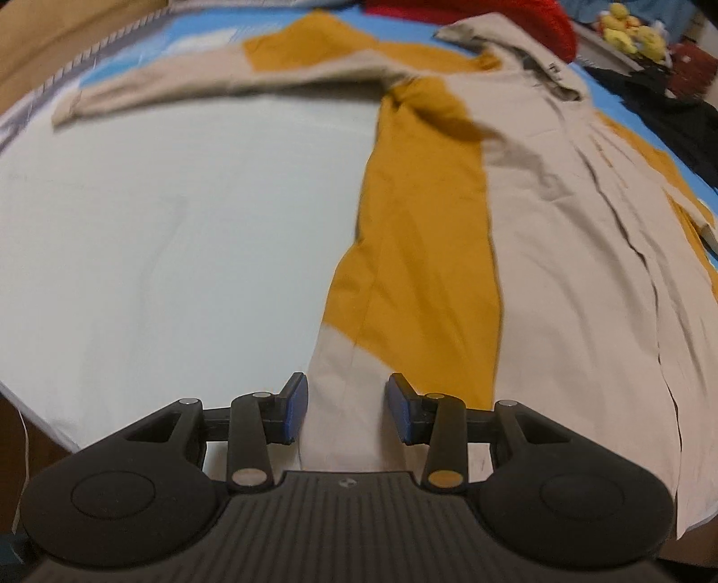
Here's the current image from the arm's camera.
### Give the depth of the spot at pixel (x=238, y=377) relative to the camera.
18.0 cm, roughly.

### The spot at pixel (x=405, y=365) is how far from the bed near (x=157, y=233)?
Roughly 20.5 cm.

### What distance is the bed near (x=157, y=233) from the camera at?
Close to 22.4 cm.

### Would you say the spot at pixel (x=170, y=359) lies more than 10 cm from where the camera is?
yes

### Say the depth of the spot at pixel (x=310, y=18).
37.1 cm, roughly.

